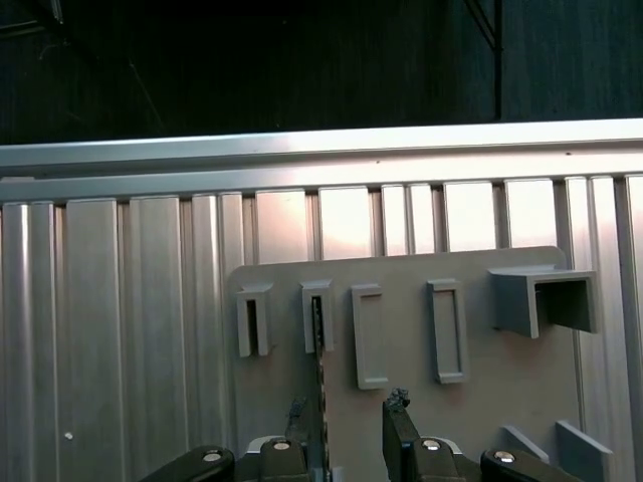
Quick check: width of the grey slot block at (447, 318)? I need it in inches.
0.8 inches
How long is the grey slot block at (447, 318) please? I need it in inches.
2.3 inches
